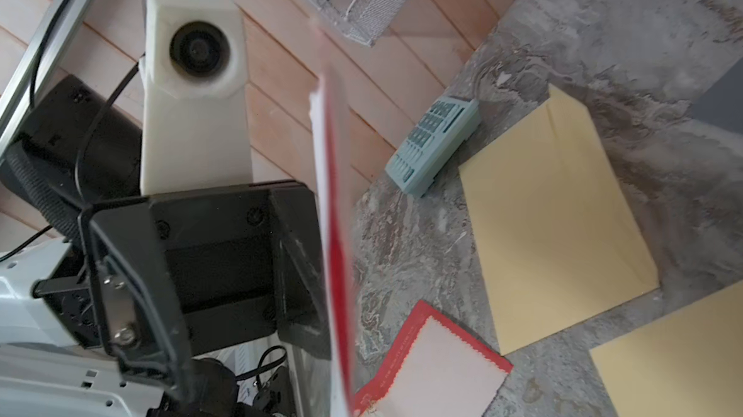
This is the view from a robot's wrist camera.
### The yellow envelope seen at 565,259: how wide, in centimeters?
12.0 centimeters.

